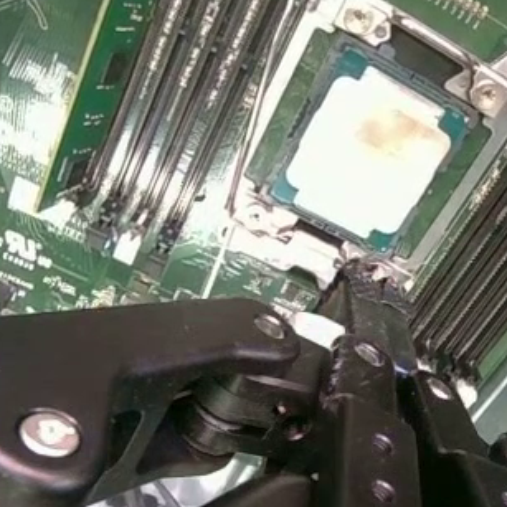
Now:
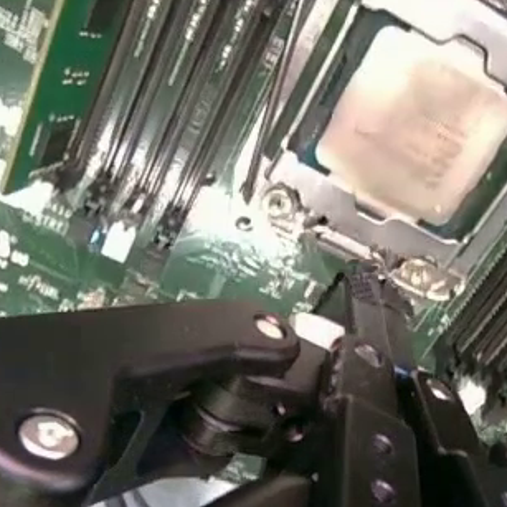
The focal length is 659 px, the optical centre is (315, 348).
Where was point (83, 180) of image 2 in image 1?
[97, 198]
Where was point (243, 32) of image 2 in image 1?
[226, 80]
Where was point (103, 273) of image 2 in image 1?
[113, 274]
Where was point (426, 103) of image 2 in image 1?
[375, 135]
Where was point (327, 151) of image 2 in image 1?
[295, 173]
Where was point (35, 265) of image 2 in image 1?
[57, 267]
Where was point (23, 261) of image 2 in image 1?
[47, 264]
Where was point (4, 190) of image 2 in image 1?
[37, 209]
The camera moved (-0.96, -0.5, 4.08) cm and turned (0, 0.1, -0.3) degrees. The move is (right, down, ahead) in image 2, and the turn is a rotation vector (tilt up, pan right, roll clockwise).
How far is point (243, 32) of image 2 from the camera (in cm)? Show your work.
Same point in image 1: (226, 80)
Lens distortion: small
With the camera's turn undone = (226, 80) rotated by (0, -0.1, 0.3) degrees = (226, 79)
Disparity in y = 79 − 32 = 47 px
Pixels from centre = 79 − 348 = -269 px
Depth = (focal length × move down − pixels from centre × move ahead) ÷ disparity = (659 × (-0.5) − (-269) × 4.08) ÷ 47 = (-329.5 − (-1097.52)) ÷ 47 = 768.02 ÷ 47 = 16.3 cm
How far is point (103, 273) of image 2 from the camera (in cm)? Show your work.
Same point in image 1: (113, 274)
Lens distortion: small
With the camera's turn undone = (113, 274) rotated by (0, -0.1, 0.3) degrees = (112, 273)
Disparity in x = 112 − 103 = 9 px, too small to triangulate
Estimated depth ≈ 20.0 cm
